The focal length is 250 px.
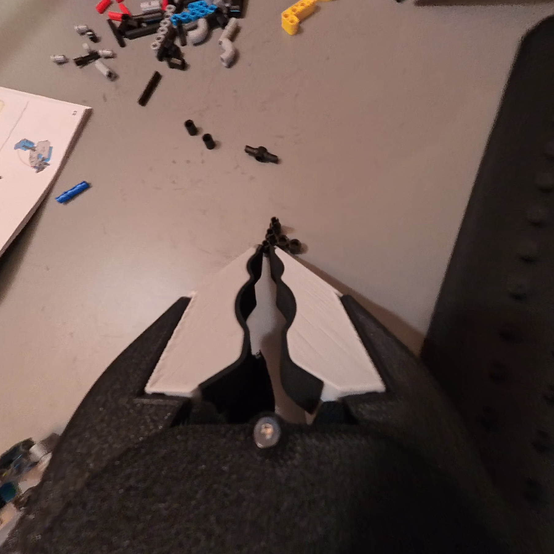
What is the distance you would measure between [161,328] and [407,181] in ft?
0.565

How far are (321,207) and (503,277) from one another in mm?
107

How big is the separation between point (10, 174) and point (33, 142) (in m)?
0.031

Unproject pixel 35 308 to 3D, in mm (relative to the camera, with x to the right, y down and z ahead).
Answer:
(-167, 22, 167)

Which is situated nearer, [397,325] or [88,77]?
[397,325]

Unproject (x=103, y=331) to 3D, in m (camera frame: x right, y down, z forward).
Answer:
(-0.115, 0.036, 0.161)

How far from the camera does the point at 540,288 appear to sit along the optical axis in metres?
0.131

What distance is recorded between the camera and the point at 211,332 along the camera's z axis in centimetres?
7.9

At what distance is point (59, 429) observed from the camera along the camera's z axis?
0.498 ft

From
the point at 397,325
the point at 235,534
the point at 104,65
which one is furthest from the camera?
the point at 104,65

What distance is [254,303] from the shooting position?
0.388 feet

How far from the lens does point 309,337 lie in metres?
0.079

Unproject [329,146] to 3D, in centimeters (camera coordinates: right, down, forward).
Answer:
(3.8, -9.3, 17.6)

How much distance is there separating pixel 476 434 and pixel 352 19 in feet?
0.952

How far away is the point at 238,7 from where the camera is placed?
0.195 metres

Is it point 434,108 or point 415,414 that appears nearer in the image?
point 415,414

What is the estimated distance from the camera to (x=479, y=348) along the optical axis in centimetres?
13.0

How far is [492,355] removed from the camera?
12.8 cm

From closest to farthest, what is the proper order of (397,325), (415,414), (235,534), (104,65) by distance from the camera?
(235,534)
(415,414)
(397,325)
(104,65)

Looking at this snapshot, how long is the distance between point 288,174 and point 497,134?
0.135m

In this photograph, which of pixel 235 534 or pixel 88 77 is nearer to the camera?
pixel 235 534

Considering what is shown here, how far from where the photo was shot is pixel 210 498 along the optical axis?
0.142 ft

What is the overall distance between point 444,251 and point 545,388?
0.266 ft
